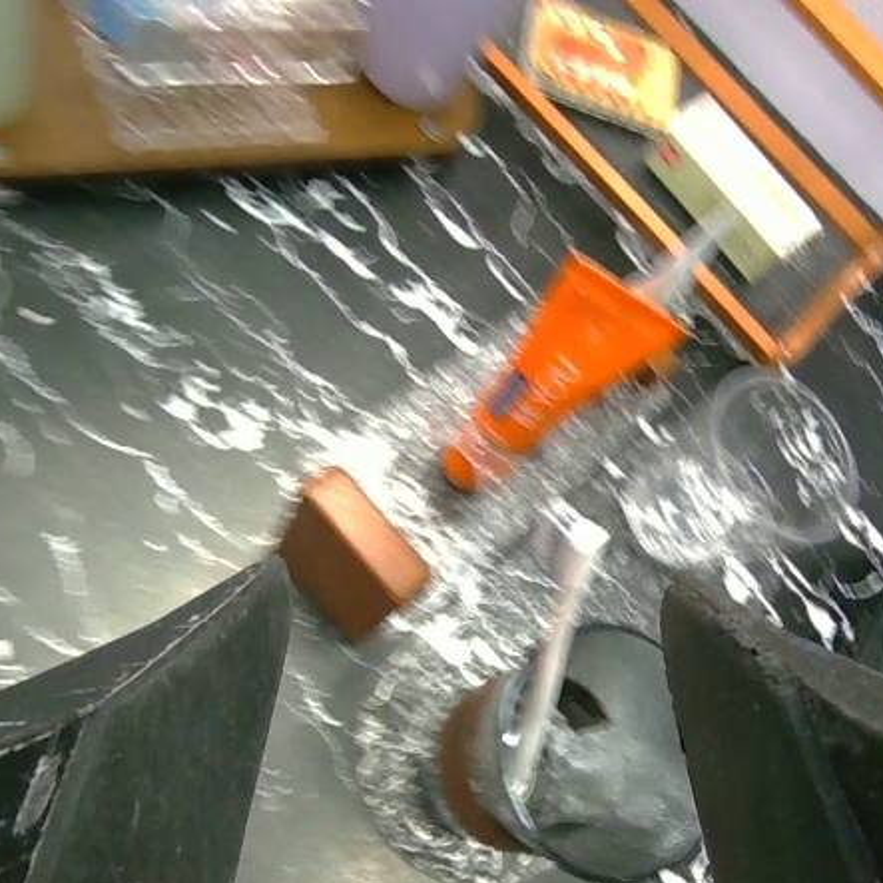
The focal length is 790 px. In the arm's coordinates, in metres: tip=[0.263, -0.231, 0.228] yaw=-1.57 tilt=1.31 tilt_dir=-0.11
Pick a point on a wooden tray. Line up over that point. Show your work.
Wooden tray: pixel (62, 140)
Where the gripper would land: (281, 717)
Offset right in the picture ≈ -0.131 m
Offset up in the picture ≈ 0.241 m
Picture right, in the arm's axes = (cos(yaw), sin(yaw)) = (cos(-1.57), sin(-1.57)) = (0.001, -1.000)
Picture up, in the arm's axes = (-sin(yaw), cos(yaw)) = (1.000, 0.001)
Move = offset right × picture right + offset up × picture up = -0.131 × (0.001, -1.000) + 0.241 × (1.000, 0.001) = (0.241, 0.131) m
Goal = tip + move = (0.263, -0.231) + (0.241, 0.131) = (0.504, -0.100) m
Length of the move = √(0.241² + 0.131²) = 0.274 m
Lined up before moving (within 0.02 m)? 0.274 ≥ 0.02, so no
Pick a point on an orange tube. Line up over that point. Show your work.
Orange tube: pixel (594, 333)
Where the gripper would land: (281, 717)
Offset right in the picture ≈ 0.072 m
Offset up in the picture ≈ 0.118 m
Picture right, in the arm's axes = (cos(yaw), sin(yaw)) = (cos(-1.57), sin(-1.57)) = (0.001, -1.000)
Picture up, in the arm's axes = (-sin(yaw), cos(yaw)) = (1.000, 0.001)
Move = offset right × picture right + offset up × picture up = 0.072 × (0.001, -1.000) + 0.118 × (1.000, 0.001) = (0.118, -0.072) m
Goal = tip + move = (0.263, -0.231) + (0.118, -0.072) = (0.381, -0.303) m
Length of the move = √(0.118² + (-0.072)²) = 0.138 m
Lined up before moving (within 0.02 m)? 0.138 ≥ 0.02, so no
